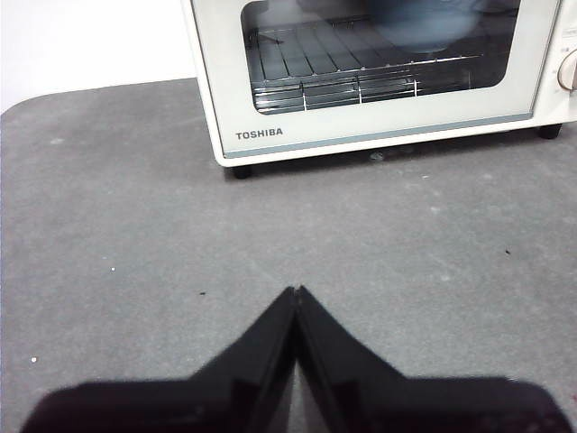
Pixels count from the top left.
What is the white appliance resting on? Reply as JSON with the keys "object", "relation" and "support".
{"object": "white appliance", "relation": "on", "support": "dark grey surface"}
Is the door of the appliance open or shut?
Shut
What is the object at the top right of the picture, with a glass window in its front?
It is a white Toshiba toaster oven.
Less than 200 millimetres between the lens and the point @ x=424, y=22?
no
